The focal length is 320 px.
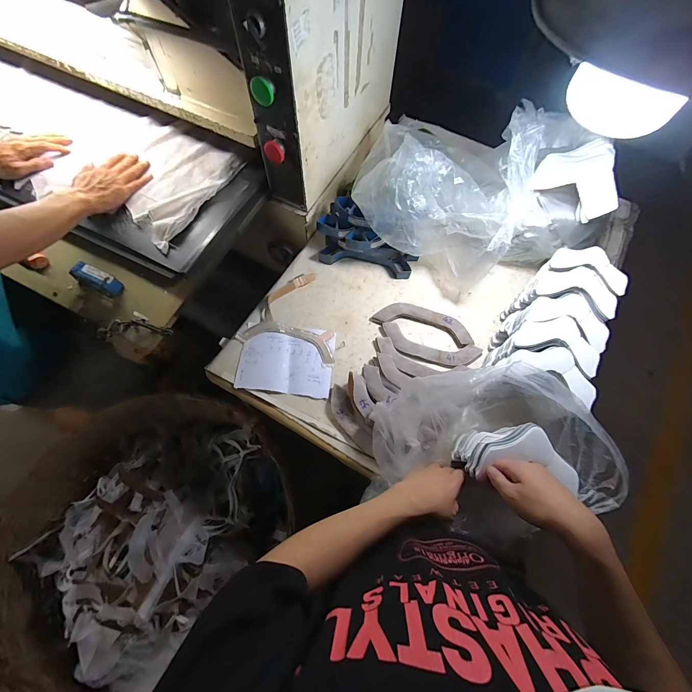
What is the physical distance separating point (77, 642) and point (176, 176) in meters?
1.11

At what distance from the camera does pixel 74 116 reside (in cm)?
78.6

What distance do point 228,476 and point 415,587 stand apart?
0.79 meters

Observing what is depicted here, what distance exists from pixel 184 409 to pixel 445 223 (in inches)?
37.00

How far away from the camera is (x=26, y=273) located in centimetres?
64.2

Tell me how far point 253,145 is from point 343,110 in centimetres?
21.3

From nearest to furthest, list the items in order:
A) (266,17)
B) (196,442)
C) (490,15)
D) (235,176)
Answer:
(266,17)
(235,176)
(196,442)
(490,15)

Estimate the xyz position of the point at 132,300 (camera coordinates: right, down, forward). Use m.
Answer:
(-0.430, -0.091, 0.648)

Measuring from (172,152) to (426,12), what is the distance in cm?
160.0

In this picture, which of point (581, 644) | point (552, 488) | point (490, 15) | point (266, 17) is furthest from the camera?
point (490, 15)

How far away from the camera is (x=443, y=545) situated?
39.3 cm

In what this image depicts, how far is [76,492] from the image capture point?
1.02 metres

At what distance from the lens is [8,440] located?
5.061 ft

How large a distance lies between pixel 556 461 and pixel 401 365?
1.051ft

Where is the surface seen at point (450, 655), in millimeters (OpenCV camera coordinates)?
(74, 217, 225)

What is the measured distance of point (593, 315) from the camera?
635mm

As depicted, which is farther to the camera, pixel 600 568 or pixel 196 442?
pixel 196 442

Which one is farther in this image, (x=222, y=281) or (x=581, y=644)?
(x=222, y=281)

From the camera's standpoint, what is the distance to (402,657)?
22.1 centimetres

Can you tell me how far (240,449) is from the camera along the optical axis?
0.99m

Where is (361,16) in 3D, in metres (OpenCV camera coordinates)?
(0.028, -0.619, 0.603)

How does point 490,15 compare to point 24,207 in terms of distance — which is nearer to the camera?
point 24,207

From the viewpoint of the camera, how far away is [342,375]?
70.2 centimetres
